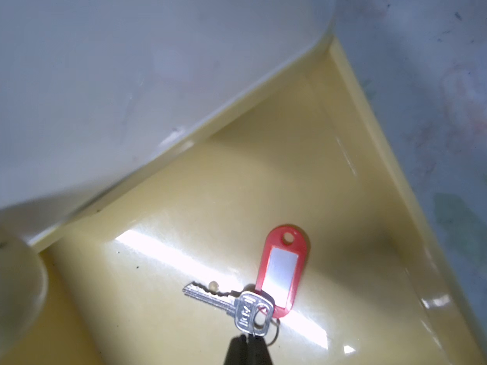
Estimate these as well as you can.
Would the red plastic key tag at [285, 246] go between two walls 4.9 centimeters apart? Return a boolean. true
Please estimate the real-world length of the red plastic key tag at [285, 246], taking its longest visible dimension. roughly 4.0 centimeters
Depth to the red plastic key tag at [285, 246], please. roughly 14.2 centimeters
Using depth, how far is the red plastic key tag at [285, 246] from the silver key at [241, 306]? roughly 4.2 centimeters
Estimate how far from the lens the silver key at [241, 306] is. roughly 15.0 centimeters
